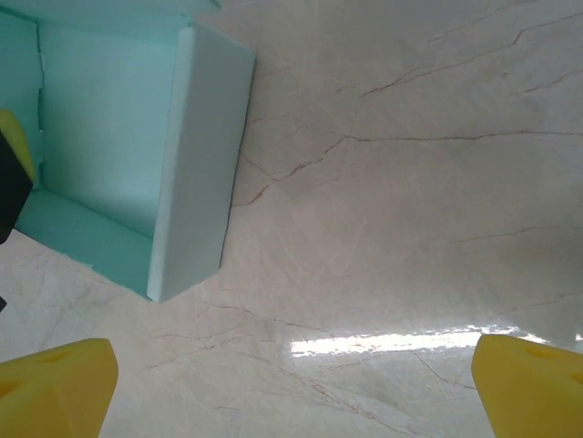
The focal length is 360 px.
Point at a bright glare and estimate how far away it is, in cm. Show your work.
Pixel: (458, 338)
Endpoints: (291, 347), (530, 333)
Size in the image = √((530 - 291)² + (347 - 333)²) = 239 px
Actual size ≈ 9.4 cm
Distance from the camera = focal length · actual size / size in the image = 360 · 9.4 / 239 = 14.2 cm
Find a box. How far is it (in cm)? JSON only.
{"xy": [126, 93], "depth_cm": 17.9}
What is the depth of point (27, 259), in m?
0.260
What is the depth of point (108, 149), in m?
0.193
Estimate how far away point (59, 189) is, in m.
0.217
